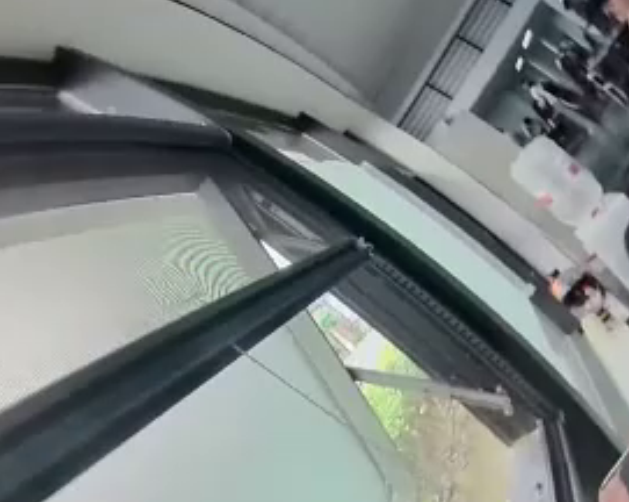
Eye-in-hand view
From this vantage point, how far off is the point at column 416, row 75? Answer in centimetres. It's roughly 477.1 cm from the lens.
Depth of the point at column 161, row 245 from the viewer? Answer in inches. I'd estimate 21.2 in.
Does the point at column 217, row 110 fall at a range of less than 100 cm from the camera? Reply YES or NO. NO
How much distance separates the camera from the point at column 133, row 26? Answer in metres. Estimated at 1.078 m.
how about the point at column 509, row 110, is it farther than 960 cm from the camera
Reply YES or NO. NO
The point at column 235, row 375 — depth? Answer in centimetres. 49.8 cm from the camera.
